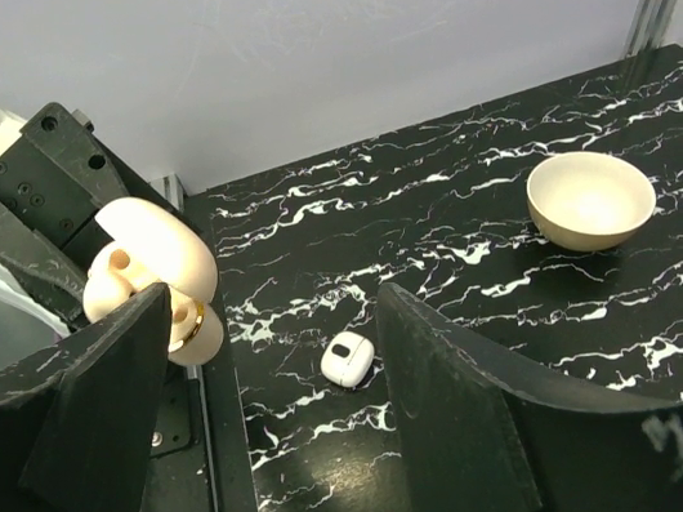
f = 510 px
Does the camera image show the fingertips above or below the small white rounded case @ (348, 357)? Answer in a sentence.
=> In the camera image, the fingertips are above the small white rounded case @ (348, 357).
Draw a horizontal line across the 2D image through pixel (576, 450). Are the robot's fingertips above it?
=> Yes.
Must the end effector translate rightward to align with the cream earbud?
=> No.
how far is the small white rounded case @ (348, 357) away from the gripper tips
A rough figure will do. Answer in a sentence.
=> The gap between the jaw tips and the small white rounded case is about 37 cm.
